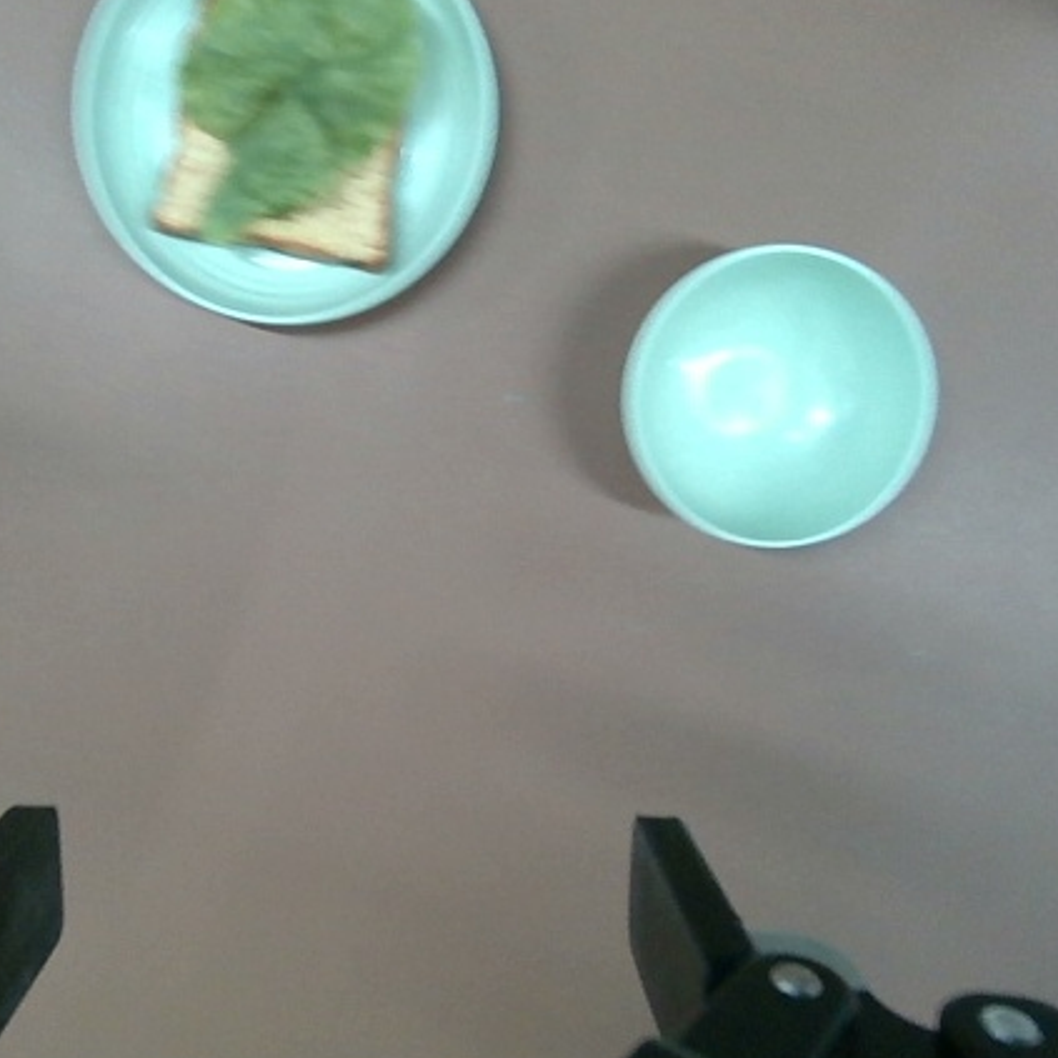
Would the bowl at 781,378 turn out too wide for fingers spreading to 9 inches?
[a] Yes
[b] No
b
Which direction on screen, down or up, brings the bowl at 781,378 to the plate at 126,78?
[a] up
[b] down
a
in the frame, does the bowl at 781,378 sit left or right of the plate at 126,78?
[a] left
[b] right
b
